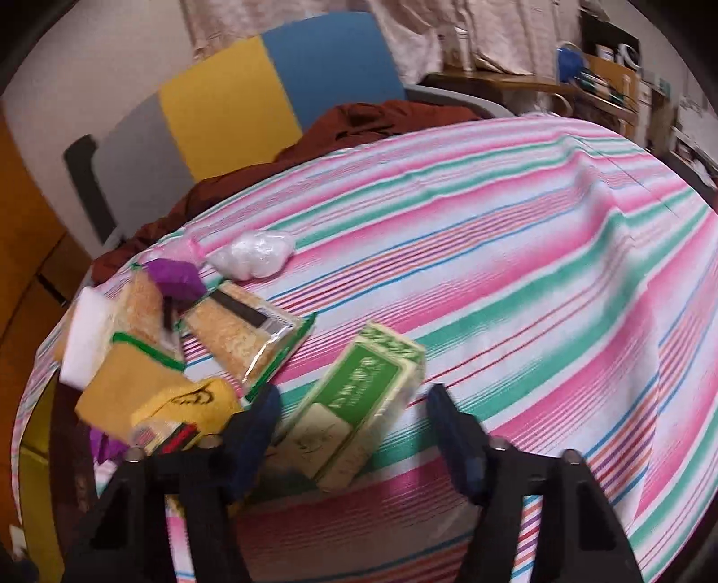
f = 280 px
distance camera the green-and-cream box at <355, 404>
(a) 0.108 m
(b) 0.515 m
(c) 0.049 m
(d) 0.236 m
a
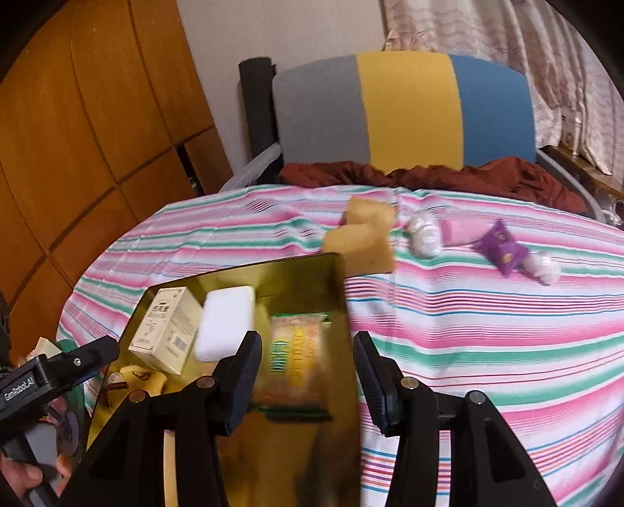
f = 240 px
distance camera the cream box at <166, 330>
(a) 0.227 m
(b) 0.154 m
a
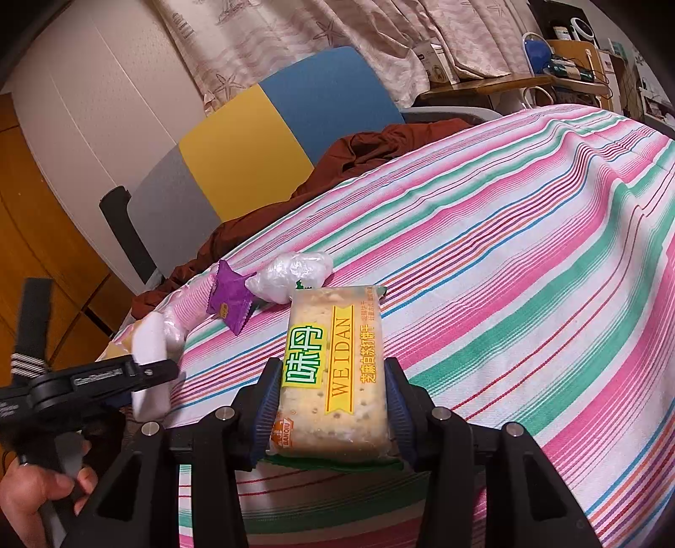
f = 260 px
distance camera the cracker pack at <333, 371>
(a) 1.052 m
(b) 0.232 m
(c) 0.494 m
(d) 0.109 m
d
